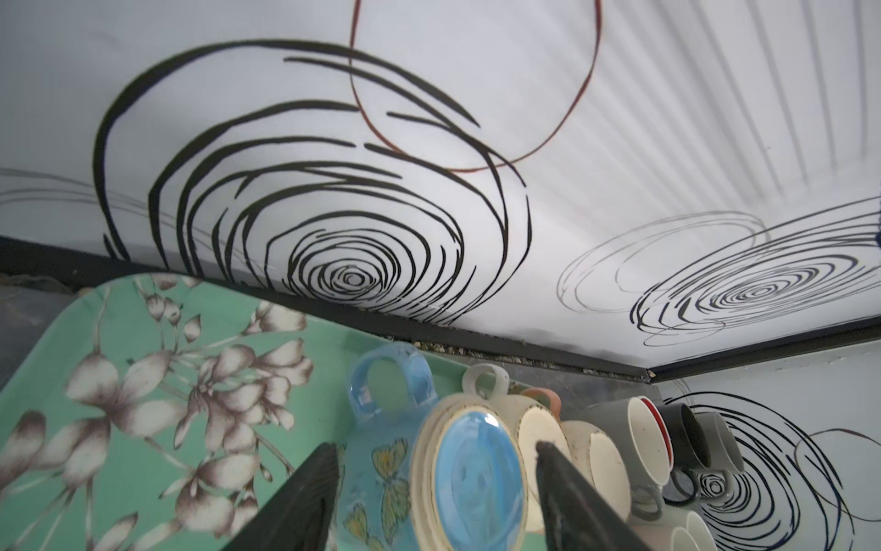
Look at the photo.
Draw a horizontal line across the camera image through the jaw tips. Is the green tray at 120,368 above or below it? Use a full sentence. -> The green tray at 120,368 appears above the jaw tips in the camera image.
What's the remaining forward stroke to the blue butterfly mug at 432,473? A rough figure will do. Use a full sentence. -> Counting only the direction the gripper points, the blue butterfly mug at 432,473 is ahead of the jaw tips by 3 centimeters.
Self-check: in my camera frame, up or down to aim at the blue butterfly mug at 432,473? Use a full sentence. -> To point right at the blue butterfly mug at 432,473, the image-frame shift for the gripper is down.
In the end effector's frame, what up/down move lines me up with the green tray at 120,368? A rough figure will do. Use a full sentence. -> The up/down move of the end effector in its own frame that lines it up with the green tray at 120,368 is 3 centimeters down.
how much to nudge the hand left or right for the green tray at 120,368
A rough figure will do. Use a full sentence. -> For the fingers to line up with the green tray, the hand should shift 18 centimeters to the left.
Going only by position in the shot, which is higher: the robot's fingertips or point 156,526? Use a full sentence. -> The robot's fingertips are higher in the shot.
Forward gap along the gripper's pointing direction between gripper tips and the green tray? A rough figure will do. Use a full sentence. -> The forward distance from the fingertips along the gripper's axis to the green tray is 7 centimeters.
